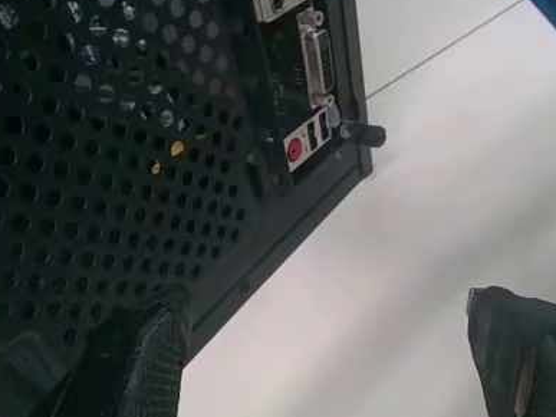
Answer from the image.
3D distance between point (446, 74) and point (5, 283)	26.1 cm
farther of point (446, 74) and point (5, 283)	Point (446, 74)
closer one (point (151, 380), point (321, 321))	Point (151, 380)
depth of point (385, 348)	19.0 cm
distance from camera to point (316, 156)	23.7 cm
